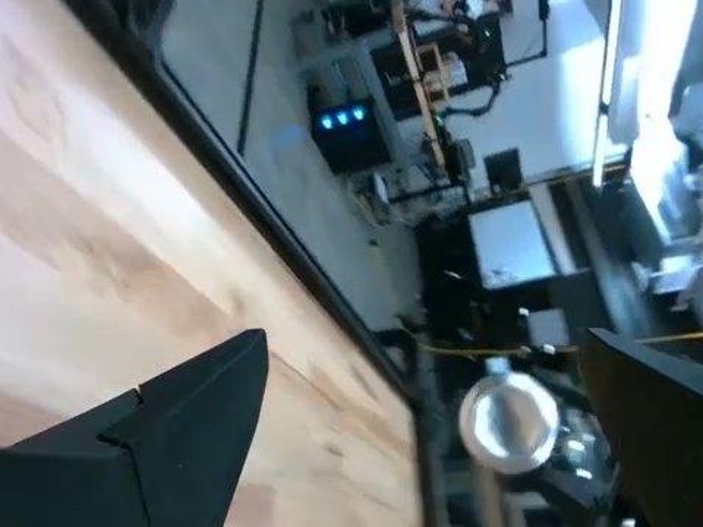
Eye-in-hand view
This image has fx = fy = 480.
Give the depth of the surface at (607,390) relative to the camera. Tell me briefly.
Answer: Looks like 92 mm.
If you measured straight from the surface at (571,46) to the surface at (629,324) with a ruler, what would you get? Tell me briefly.
Answer: It comes to 2026 mm.
camera distance: the surface at (158,472) less than the surface at (571,46)? Reply YES or NO.
Answer: YES
How much farther off is the surface at (78,390) than the surface at (46,439)? Tell me briefly.
Answer: Close to 143 mm.
please estimate depth for the surface at (629,324)
Tell me briefly.
Answer: Its depth is about 3425 mm.
How far back from the lens is the surface at (166,160)? Tell me briefly.
Answer: Approximately 296 mm.
